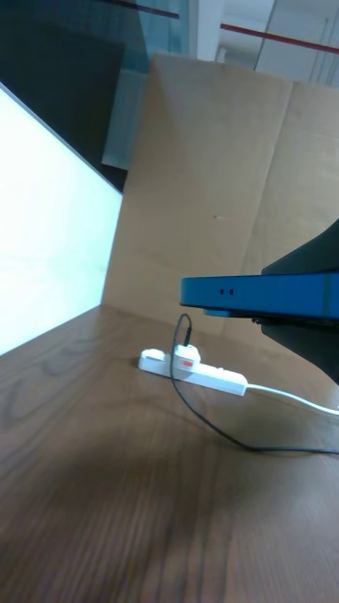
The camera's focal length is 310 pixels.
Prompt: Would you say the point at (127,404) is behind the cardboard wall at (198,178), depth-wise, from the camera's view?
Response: no

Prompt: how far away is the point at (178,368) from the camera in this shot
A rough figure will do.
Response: 0.57 m

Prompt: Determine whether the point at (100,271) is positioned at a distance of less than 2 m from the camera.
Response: yes

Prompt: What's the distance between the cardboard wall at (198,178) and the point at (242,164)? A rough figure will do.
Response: 0.13 m

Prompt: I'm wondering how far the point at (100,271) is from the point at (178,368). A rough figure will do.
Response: 0.47 m

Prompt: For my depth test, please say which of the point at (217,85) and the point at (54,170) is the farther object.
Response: the point at (217,85)

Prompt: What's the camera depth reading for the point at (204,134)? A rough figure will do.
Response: 0.89 m

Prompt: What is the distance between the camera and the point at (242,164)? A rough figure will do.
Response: 0.89 m

